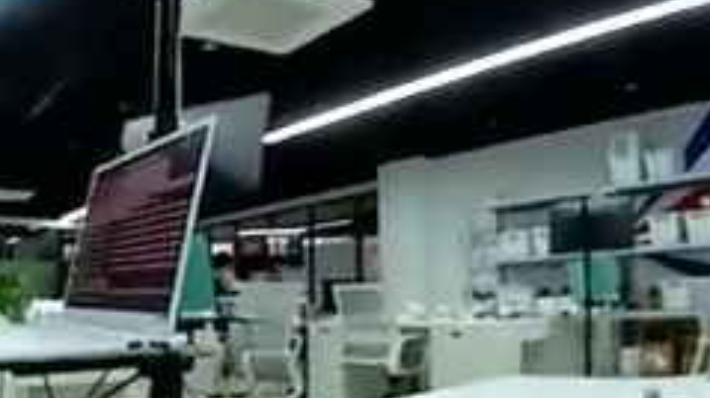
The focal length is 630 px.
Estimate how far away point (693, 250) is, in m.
4.308
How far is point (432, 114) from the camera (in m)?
5.230
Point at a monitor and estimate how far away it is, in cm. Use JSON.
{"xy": [141, 206], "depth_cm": 76.8}
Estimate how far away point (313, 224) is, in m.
5.583
